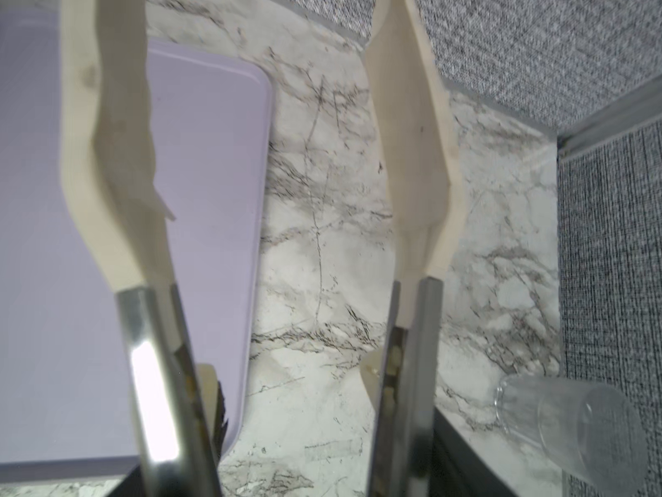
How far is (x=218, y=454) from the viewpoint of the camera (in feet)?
0.212

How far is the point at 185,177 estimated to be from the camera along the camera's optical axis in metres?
0.269

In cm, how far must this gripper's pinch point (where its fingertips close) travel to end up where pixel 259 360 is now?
18.7

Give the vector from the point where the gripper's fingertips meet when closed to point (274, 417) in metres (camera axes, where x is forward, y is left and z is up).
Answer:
(0.164, 0.046, -0.098)

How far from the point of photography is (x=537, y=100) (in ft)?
1.498

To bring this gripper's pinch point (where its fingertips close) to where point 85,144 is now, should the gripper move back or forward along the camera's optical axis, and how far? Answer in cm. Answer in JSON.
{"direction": "back", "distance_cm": 4.9}

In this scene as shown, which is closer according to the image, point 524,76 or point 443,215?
point 443,215

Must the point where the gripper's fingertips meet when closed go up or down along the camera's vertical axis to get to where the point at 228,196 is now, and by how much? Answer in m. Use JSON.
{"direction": "up", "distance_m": 0.097}

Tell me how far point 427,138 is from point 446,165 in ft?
0.037

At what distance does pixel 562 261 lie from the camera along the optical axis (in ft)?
1.584

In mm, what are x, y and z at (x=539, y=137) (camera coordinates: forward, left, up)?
(457, -329, 166)

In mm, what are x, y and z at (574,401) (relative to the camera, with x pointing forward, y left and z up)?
(267, -215, -127)

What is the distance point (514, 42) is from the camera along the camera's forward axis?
389 mm

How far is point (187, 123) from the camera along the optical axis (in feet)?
0.918

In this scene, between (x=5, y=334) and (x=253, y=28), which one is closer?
(x=5, y=334)

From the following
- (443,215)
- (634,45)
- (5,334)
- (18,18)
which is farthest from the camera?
(634,45)

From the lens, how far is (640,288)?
0.385 metres

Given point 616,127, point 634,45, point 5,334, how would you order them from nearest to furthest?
point 5,334 < point 634,45 < point 616,127

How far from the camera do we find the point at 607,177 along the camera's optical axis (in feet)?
1.479

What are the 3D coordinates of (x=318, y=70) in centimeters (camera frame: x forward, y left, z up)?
(35.2, 1.7, 21.7)

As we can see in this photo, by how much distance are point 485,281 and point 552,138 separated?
0.989 ft

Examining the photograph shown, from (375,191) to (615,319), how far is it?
14.31 inches

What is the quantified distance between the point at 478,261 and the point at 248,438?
1.060 feet

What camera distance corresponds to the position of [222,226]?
0.272m

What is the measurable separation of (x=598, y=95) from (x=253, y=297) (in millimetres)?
567

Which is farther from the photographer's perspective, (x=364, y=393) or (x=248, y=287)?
(x=364, y=393)

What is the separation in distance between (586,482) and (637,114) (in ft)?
1.514
